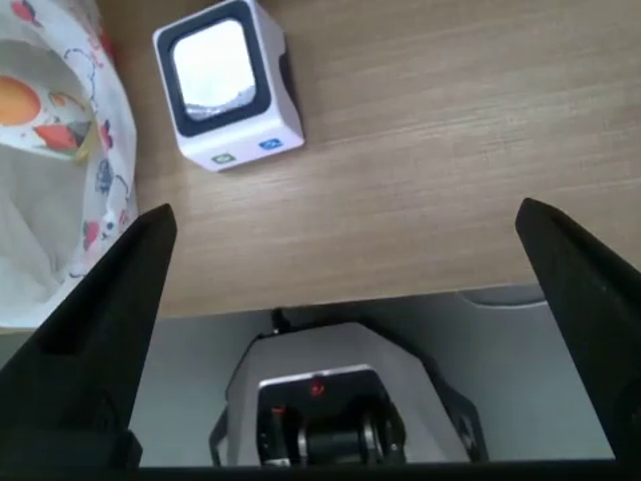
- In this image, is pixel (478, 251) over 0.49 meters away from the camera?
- No
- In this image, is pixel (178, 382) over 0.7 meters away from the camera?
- Yes
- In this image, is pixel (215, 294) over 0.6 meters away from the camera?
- No
